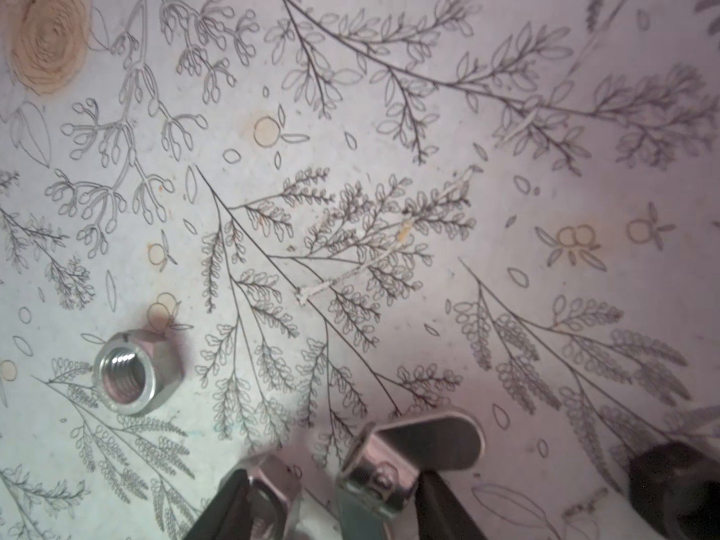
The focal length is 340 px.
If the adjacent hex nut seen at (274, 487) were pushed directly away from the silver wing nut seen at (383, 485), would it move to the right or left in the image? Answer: Left
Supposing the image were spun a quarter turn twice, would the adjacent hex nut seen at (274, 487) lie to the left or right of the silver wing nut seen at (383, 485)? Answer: Right
